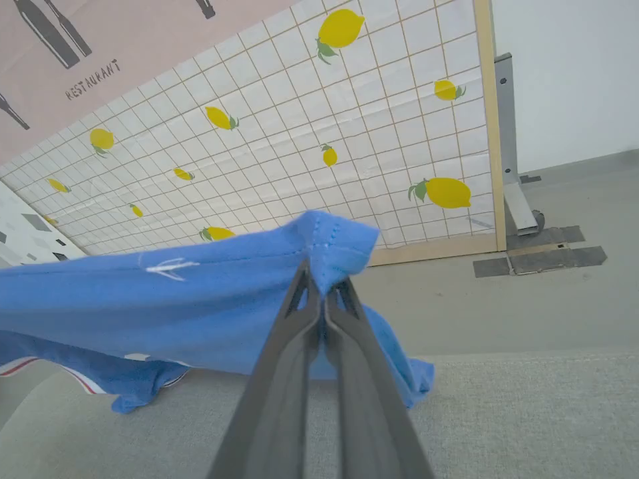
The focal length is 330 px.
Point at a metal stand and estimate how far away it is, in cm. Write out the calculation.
Pixel: (518, 208)
Edges: (496, 57), (525, 234)
Span in pixels = sqrt((525 - 496)^2 + (234 - 57)^2) = 179 px
Real span ≈ 36.3 cm
Depth = focal length * real span / span in pixels = 330 * 36.3 / 179 = 66.9 cm
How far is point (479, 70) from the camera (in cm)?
50.0
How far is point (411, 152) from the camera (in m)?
0.622
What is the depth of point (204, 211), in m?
0.867
